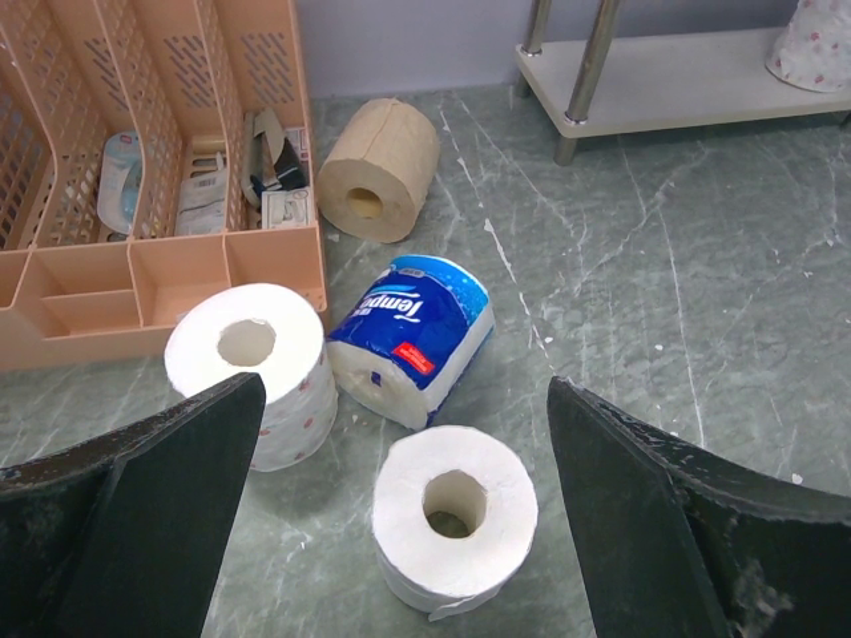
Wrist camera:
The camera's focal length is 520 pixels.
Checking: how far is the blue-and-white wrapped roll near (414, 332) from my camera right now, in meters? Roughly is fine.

0.39 m

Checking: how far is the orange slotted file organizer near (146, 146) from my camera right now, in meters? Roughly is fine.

0.52 m

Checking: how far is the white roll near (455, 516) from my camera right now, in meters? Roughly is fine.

0.40 m

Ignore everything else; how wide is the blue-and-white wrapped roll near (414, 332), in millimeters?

100 mm

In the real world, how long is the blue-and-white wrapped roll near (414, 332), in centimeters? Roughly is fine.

14 cm

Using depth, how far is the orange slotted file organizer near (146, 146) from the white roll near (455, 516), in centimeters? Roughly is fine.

46 cm

